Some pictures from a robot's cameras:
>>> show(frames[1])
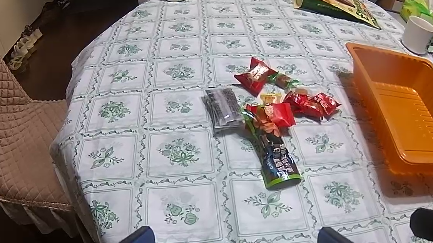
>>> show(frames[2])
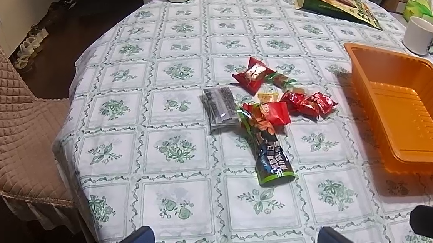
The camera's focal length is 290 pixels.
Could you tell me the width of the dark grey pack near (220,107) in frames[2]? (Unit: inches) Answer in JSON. {"estimate_in": 1.8}
